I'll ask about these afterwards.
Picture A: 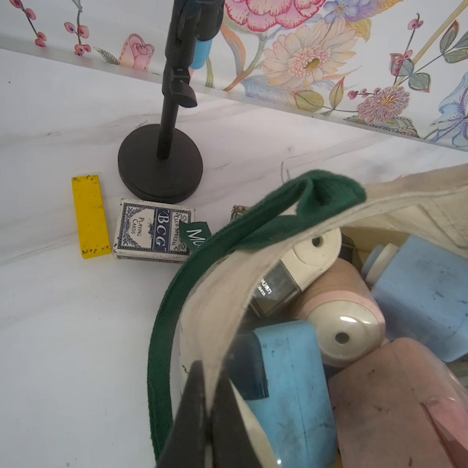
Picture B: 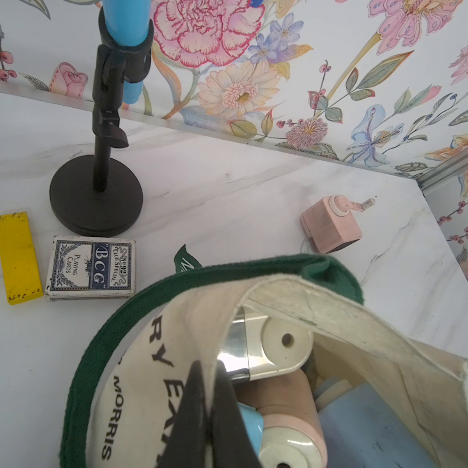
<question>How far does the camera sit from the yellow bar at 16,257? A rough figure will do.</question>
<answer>The z-distance from the camera to the yellow bar at 16,257 is 27 cm.</answer>
